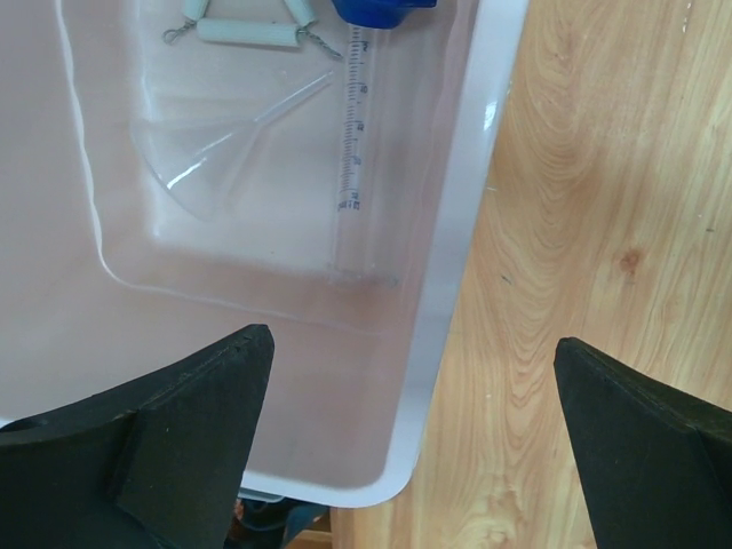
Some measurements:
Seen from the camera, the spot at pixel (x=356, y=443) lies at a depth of 22.3 cm.
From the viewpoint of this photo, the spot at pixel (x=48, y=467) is 6.4 cm away.
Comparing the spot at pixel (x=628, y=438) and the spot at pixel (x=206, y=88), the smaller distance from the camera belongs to the spot at pixel (x=628, y=438).
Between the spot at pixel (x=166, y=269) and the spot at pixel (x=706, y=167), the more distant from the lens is the spot at pixel (x=166, y=269).
